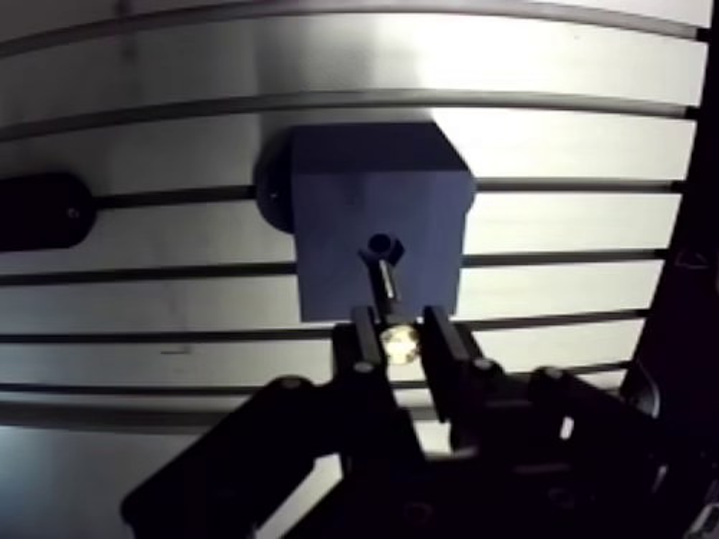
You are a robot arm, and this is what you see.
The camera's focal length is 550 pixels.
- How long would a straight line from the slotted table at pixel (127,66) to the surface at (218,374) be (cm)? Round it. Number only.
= 21
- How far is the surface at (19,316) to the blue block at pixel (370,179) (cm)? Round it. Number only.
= 27
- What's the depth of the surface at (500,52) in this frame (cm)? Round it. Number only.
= 26
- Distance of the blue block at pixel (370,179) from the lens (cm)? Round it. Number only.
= 22
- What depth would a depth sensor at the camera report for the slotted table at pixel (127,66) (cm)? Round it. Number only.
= 25
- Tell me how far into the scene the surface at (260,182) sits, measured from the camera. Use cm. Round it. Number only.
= 28
